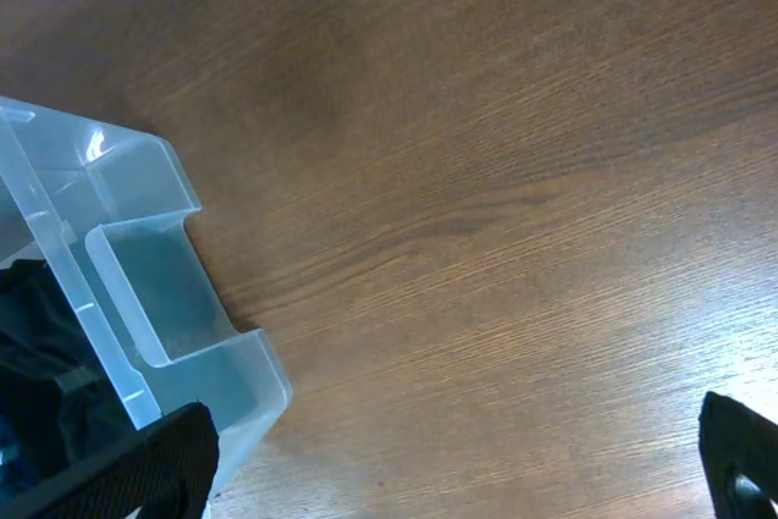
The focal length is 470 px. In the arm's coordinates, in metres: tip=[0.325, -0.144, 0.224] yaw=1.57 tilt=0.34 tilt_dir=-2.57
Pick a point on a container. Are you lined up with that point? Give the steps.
Container: at (88, 195)
Spot straight below the gripper: (503, 261)
Offset right in the picture ≈ -0.332 m
Offset up in the picture ≈ 0.043 m
Picture right, in the arm's axes = (cos(yaw), sin(yaw)) = (cos(1.57), sin(1.57)) = (0.001, 1.000)
Picture up, in the arm's axes = (-sin(yaw), cos(yaw)) = (-1.000, 0.001)
Move = offset right · picture right + offset up · picture up = -0.332 · (0.001, 1.000) + 0.043 · (-1.000, 0.001) = (-0.043, -0.332) m
Goal = tip + move = (0.325, -0.144) + (-0.043, -0.332) = (0.282, -0.476) m
Distance to move = √((-0.043)² + (-0.332)²) = 0.335 m
Lined up (within 0.02 m)? 0.335 ≥ 0.02, so no
